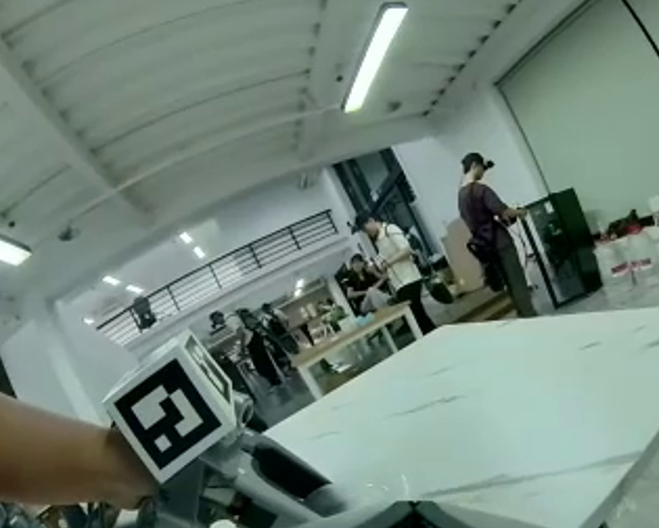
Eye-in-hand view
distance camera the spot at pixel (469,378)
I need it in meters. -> about 0.389 meters
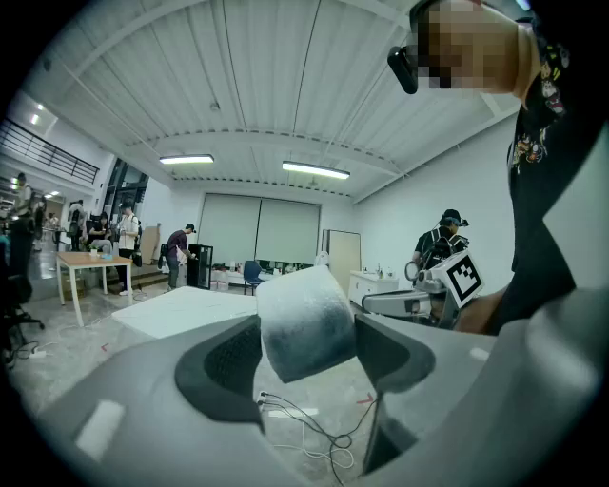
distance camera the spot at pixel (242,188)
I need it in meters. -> about 3.707 meters
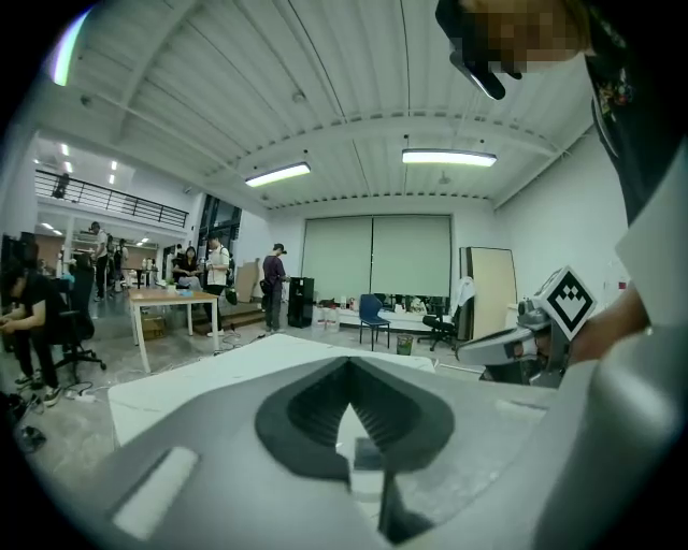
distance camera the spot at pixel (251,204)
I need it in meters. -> about 3.502 meters
